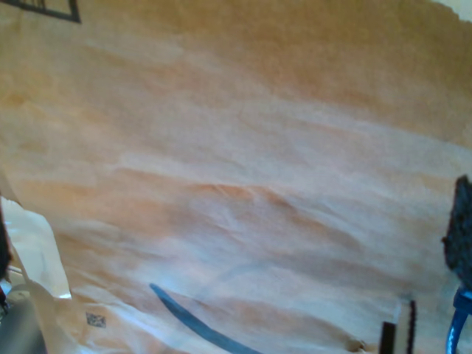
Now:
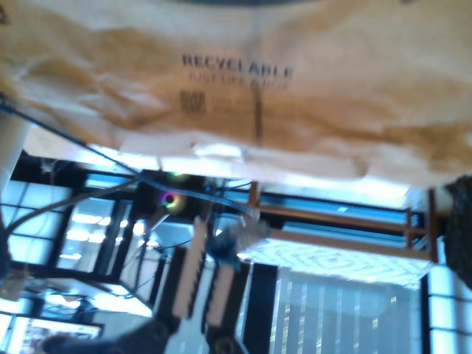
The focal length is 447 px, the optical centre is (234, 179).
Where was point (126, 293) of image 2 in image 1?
out of view
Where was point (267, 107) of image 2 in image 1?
out of view
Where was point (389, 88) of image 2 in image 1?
out of view
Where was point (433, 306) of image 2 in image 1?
out of view
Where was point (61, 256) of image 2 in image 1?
out of view
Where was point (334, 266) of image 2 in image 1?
out of view
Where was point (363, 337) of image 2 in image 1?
out of view
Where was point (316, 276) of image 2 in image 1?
out of view
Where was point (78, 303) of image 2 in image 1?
out of view
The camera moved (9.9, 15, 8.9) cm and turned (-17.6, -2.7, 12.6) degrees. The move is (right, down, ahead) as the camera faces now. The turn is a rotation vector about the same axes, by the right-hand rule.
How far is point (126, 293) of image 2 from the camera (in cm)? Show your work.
Match in image 1: out of view, so can't triangulate
Estimated depth ≈ 181.1 cm
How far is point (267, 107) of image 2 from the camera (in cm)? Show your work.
Match in image 1: out of view, so can't triangulate
Estimated depth ≈ 49.7 cm
